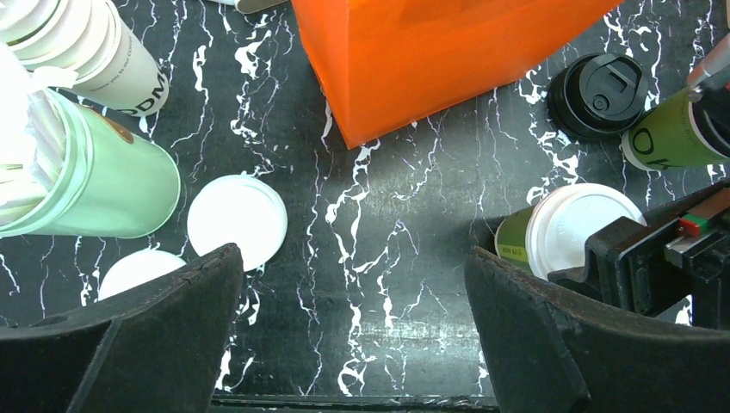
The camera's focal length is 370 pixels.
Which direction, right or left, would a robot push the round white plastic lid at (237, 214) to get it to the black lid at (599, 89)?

right

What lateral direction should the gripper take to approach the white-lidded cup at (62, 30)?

left

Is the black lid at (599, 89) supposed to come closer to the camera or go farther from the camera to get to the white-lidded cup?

closer

